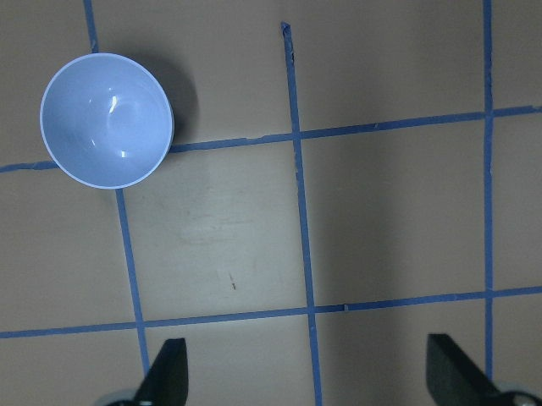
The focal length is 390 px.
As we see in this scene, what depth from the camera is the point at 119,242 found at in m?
0.534

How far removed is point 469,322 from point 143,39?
0.568 meters

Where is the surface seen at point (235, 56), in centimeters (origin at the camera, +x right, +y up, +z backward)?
(-4.7, 18.4, -48.8)

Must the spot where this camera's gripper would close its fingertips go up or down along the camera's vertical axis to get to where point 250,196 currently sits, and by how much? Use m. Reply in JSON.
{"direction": "up", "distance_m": 0.068}

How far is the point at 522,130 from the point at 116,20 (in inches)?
20.57

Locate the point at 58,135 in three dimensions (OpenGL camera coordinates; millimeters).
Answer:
(-249, 80, -455)

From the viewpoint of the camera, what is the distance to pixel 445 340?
0.136 metres

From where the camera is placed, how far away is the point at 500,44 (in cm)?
47.3

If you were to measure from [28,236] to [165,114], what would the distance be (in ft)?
0.870

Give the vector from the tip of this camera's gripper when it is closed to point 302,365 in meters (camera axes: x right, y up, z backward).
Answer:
(0.029, -0.171, -0.396)

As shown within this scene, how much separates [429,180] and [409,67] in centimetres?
14.4

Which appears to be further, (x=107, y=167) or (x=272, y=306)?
(x=272, y=306)

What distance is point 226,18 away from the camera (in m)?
0.481

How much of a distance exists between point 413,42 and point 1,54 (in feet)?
1.697

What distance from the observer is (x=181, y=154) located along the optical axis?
51.1 centimetres

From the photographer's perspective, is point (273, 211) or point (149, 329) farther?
point (149, 329)

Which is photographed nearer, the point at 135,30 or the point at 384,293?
the point at 135,30

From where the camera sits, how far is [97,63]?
1.431ft

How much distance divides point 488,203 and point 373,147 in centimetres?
16.7

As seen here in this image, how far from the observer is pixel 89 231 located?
0.532 m

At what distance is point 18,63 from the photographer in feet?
1.632

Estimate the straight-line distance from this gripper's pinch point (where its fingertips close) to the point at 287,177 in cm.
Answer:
36.3

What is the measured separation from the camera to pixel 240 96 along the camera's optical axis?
1.627 ft

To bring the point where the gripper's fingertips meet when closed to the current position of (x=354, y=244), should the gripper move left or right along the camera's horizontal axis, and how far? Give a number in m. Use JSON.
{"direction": "right", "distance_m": 0.096}

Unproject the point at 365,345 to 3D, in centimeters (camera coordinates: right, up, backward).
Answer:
(12.8, -19.7, -54.8)
